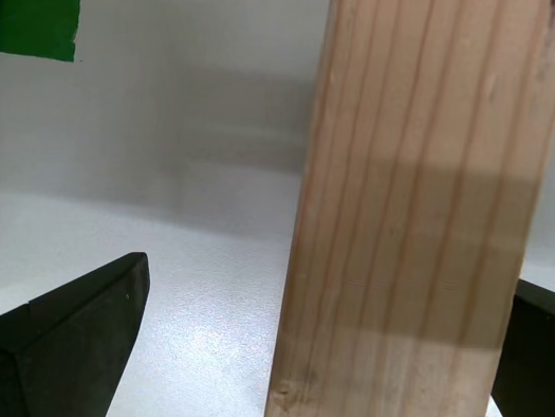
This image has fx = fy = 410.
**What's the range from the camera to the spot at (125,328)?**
Around 0.092 metres.

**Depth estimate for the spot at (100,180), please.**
Around 0.135 metres.

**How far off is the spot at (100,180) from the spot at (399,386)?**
Around 0.109 metres.

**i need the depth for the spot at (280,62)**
Around 0.125 metres.

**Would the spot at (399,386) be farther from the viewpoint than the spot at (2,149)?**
No.

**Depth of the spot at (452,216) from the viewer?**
Around 0.066 metres.

